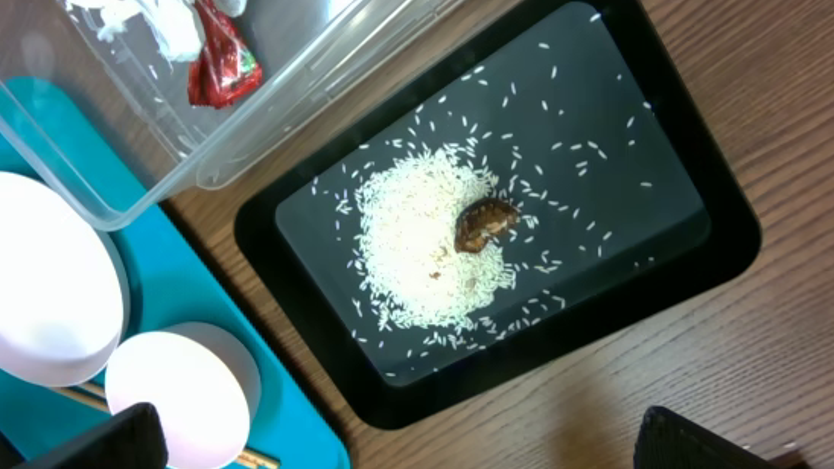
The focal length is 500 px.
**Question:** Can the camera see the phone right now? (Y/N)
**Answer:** N.

**Question:** Locate a brown scrap and estimate the distance from the camera (cm). It may not be in the frame, in which case answer "n/a".
**Answer:** (x=486, y=224), 30.3 cm

